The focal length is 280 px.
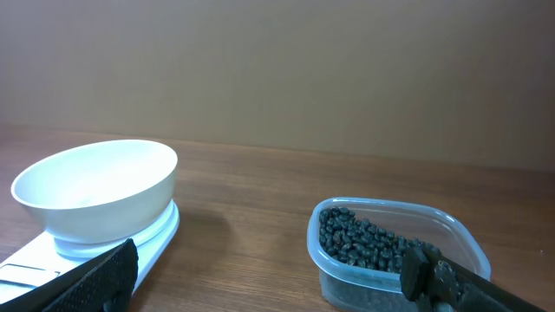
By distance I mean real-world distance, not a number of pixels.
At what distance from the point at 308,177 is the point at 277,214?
5.09 inches

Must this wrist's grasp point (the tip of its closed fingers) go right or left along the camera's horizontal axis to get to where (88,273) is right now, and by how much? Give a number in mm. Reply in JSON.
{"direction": "left", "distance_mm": 47}

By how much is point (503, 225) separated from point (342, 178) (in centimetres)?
24.9

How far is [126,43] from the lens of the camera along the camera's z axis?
0.604 m

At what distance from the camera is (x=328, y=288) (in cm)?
27.6

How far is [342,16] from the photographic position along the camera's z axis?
0.514 metres

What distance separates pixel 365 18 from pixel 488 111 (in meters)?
0.300

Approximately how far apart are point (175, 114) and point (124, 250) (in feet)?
2.009

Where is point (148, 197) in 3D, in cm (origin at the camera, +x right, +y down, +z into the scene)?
(-13.2, 4.4, 29.4)

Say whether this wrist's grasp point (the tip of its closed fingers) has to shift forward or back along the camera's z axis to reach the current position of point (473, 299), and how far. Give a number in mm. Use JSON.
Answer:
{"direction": "back", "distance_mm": 29}

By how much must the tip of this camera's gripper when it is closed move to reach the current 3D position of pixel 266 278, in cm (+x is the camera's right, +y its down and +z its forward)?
(-0.9, 10.4, 22.2)

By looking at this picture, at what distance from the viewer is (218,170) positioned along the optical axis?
545 mm

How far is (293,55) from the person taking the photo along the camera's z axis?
55.7cm

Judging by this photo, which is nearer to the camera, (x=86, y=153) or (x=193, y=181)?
(x=86, y=153)

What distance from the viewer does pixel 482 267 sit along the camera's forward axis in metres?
0.242

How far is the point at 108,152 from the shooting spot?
1.289 feet

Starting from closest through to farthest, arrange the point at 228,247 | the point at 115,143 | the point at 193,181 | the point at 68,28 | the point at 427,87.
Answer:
the point at 228,247 → the point at 115,143 → the point at 193,181 → the point at 427,87 → the point at 68,28

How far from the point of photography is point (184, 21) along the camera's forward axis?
0.565 m

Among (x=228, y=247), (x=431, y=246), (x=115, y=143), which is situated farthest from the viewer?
(x=115, y=143)

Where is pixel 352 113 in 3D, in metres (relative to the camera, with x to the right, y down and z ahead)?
(0.163, -0.087, 0.587)

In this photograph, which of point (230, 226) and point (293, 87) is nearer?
point (230, 226)

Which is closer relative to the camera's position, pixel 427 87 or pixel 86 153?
pixel 86 153

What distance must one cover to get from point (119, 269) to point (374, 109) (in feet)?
1.860

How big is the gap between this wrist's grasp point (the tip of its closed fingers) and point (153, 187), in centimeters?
23.7

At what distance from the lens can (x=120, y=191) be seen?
15.35 inches

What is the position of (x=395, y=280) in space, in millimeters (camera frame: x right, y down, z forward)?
(99, 102, 228)

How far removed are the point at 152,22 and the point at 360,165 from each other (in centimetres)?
52.1
